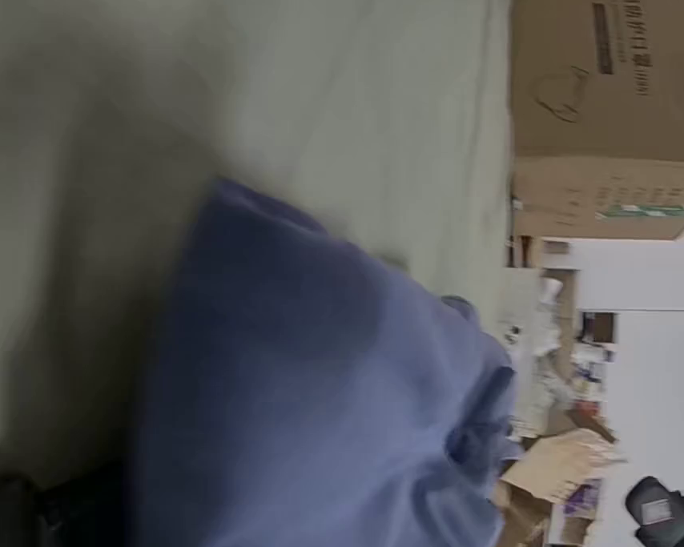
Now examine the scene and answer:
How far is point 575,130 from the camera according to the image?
2.476 feet

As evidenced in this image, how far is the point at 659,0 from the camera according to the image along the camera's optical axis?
73.0cm

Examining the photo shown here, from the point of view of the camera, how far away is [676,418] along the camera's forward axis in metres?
2.607

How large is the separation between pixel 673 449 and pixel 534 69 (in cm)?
320.2

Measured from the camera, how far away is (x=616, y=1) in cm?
77.0

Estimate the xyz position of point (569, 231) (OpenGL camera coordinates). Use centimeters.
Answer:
(61.6, 11.5, -113.1)

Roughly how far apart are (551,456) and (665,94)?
1.080 m

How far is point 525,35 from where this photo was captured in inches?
32.83

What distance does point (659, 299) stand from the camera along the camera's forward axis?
2740 mm

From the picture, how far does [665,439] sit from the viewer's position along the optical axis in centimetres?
261.1

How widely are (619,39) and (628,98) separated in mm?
160

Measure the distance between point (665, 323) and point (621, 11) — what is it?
111.74 inches

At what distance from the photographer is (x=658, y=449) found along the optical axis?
262.0 centimetres

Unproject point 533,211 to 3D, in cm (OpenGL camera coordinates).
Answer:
(46.5, 15.3, -103.4)

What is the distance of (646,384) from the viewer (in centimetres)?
274.3

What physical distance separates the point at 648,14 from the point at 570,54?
23.4 centimetres

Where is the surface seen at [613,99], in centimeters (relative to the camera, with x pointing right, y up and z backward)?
(51.9, 34.6, -73.6)
